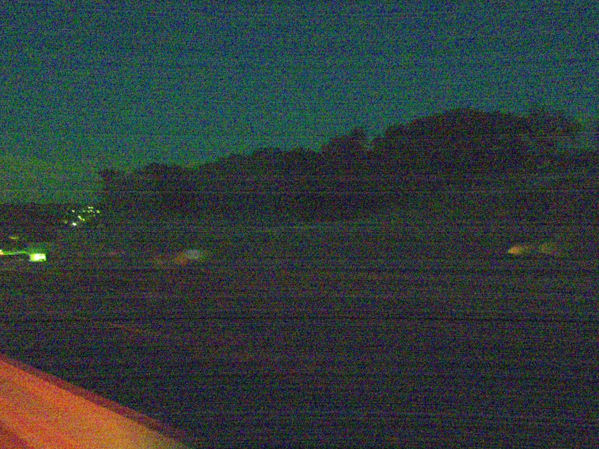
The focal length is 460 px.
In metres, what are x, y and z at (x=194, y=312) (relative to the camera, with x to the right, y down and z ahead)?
(-2.53, 2.07, 11.07)

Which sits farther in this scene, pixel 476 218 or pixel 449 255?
pixel 476 218

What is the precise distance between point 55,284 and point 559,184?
7596 centimetres

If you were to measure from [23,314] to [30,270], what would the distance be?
15.0 metres

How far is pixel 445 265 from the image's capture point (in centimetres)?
6683

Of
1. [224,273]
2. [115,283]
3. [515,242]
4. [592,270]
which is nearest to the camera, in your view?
[224,273]

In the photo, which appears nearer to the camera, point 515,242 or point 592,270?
point 592,270

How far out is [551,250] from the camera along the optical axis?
60.0 meters

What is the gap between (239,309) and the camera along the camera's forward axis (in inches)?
451

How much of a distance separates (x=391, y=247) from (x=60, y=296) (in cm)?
6583

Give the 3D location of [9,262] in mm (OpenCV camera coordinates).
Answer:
(-17692, 2288, 28175)

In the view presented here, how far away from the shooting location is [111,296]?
51.5 ft

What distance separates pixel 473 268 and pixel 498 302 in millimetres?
59814

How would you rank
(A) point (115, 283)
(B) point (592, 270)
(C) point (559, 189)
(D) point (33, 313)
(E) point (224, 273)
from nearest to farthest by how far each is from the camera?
1. (D) point (33, 313)
2. (E) point (224, 273)
3. (A) point (115, 283)
4. (B) point (592, 270)
5. (C) point (559, 189)

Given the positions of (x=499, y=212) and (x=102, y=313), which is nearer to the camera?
(x=102, y=313)

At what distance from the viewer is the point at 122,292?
1661 cm

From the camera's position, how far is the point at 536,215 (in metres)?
70.5

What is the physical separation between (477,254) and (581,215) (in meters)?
15.8

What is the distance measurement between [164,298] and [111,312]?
3434mm

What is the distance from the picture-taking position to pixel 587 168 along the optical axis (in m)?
76.5

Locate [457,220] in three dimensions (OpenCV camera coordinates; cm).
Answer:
(2714, -68, 7885)

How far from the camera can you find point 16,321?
9.95 m

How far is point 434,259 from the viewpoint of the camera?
228ft
